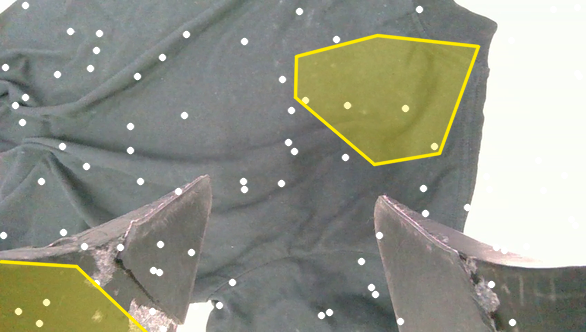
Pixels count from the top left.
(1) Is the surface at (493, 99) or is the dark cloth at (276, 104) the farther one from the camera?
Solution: The dark cloth at (276, 104)
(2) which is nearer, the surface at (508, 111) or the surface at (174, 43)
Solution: The surface at (508, 111)
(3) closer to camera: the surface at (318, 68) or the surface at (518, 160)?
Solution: The surface at (518, 160)
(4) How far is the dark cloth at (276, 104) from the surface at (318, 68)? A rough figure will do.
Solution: 48 mm
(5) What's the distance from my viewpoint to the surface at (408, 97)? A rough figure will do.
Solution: 229 mm
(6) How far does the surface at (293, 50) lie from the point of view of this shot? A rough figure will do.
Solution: 262 mm
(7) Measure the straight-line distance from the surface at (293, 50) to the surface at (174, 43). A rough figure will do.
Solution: 134 mm
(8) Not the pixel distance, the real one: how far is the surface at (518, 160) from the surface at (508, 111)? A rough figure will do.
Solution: 35 mm
